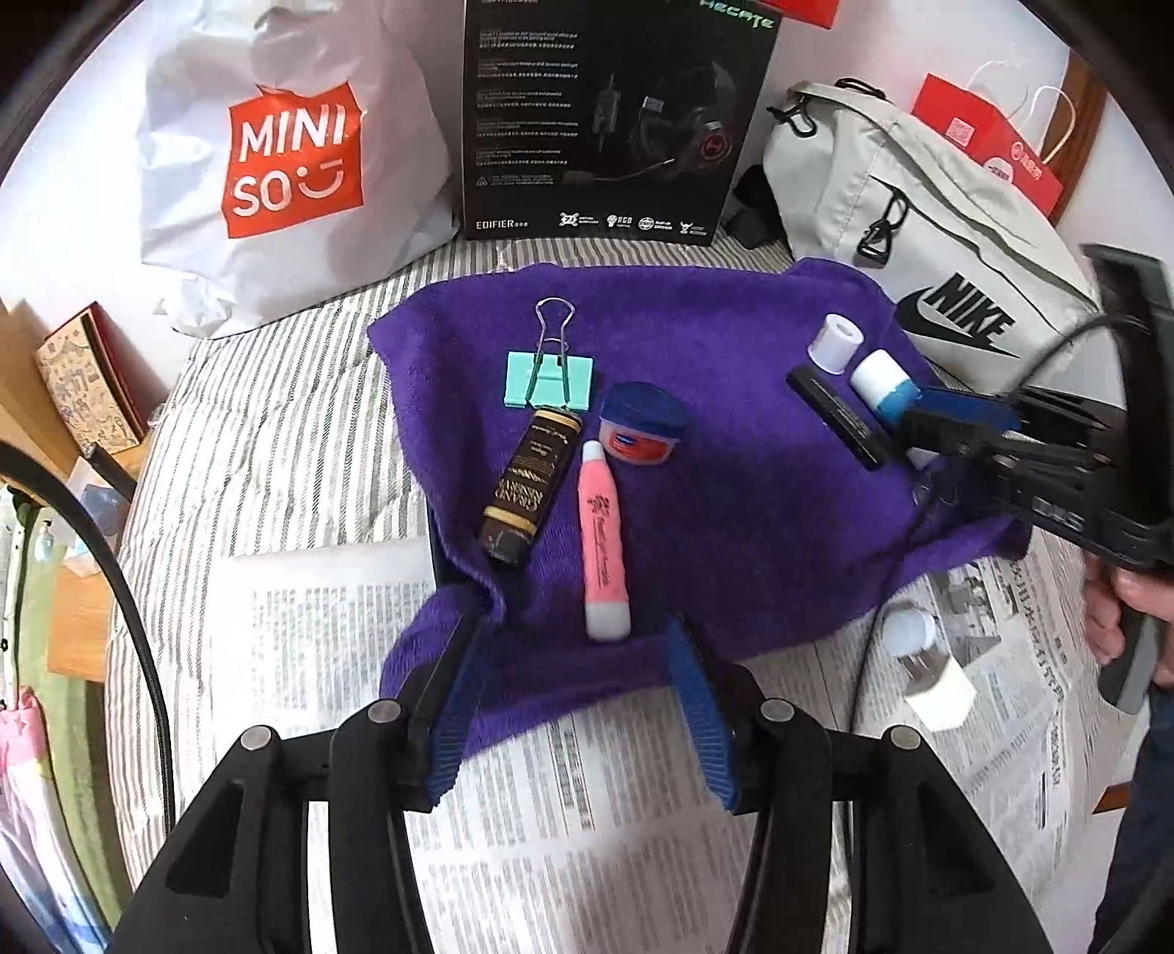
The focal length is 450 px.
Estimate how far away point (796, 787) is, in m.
0.055
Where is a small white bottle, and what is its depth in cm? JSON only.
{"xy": [921, 661], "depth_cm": 16.3}
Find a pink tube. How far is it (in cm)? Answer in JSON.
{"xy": [604, 540], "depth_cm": 17.6}
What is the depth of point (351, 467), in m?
0.200
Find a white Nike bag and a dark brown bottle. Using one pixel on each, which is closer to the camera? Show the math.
White Nike bag: pixel (925, 243), depth: about 22.4 cm
Dark brown bottle: pixel (530, 486), depth: about 18.7 cm
Depths: 18.7 < 22.4
Answer: dark brown bottle
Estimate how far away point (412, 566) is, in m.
0.179
